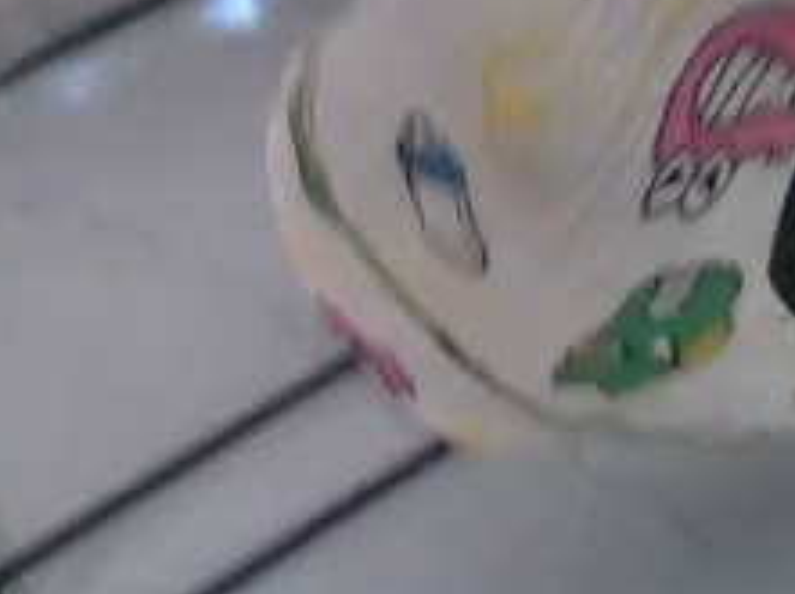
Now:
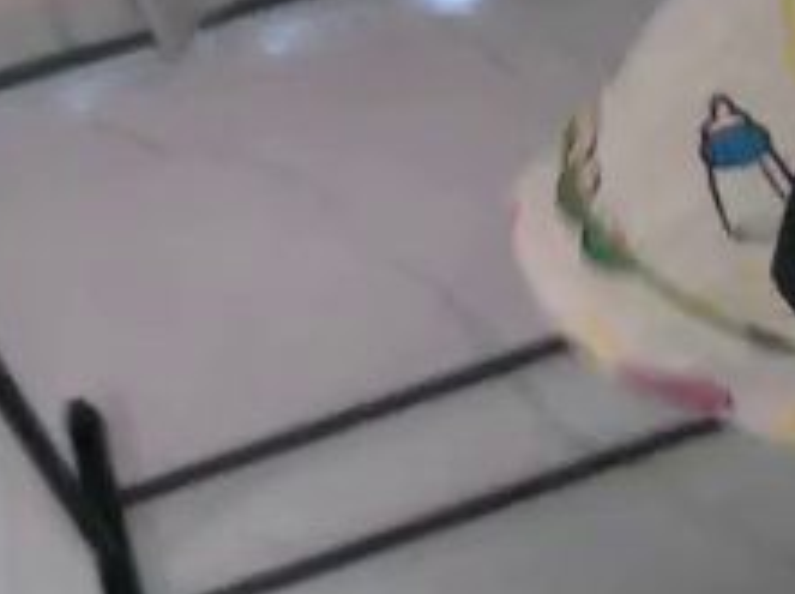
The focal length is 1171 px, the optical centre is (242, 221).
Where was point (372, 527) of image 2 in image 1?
[246, 552]
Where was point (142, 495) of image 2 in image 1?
[14, 571]
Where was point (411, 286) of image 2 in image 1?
[244, 305]
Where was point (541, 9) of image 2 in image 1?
[321, 10]
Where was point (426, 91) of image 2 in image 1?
[226, 111]
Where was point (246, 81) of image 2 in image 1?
[48, 133]
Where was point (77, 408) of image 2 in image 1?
out of view
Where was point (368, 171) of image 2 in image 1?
[183, 200]
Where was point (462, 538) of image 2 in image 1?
[334, 543]
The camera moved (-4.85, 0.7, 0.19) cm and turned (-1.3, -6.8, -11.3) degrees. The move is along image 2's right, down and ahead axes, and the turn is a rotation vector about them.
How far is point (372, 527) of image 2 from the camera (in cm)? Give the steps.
Same point in image 1: (246, 552)
Lens distortion: small
With the camera's turn undone = (246, 552) rotated by (1.3, 6.8, 11.3) degrees = (322, 533)
Shift in x = 322 - 372 = -50 px
Pixels from centre = 322 - 242 = 80 px
Depth = (focal length · move right - pixels from centre · move ahead) / shift = (1171 · (-4.85) - 80 · 0.19) / (-50) = (-5679.35 - 15.2) / (-50) = -5694.55 / (-50) = 113.9 cm
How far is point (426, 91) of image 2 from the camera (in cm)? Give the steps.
Same point in image 1: (226, 111)
Lens distortion: small
With the camera's turn undone = (226, 111) rotated by (1.3, 6.8, 11.3) degrees = (389, 96)
Shift in x = 389 - 426 = -37 px
Pixels from centre = 389 - 242 = 147 px
Depth = (focal length · move right - pixels from centre · move ahead) / shift = (1171 · (-4.85) - 147 · 0.19) / (-37) = (-5679.35 - 27.93) / (-37) = -5707.28 / (-37) = 154.3 cm
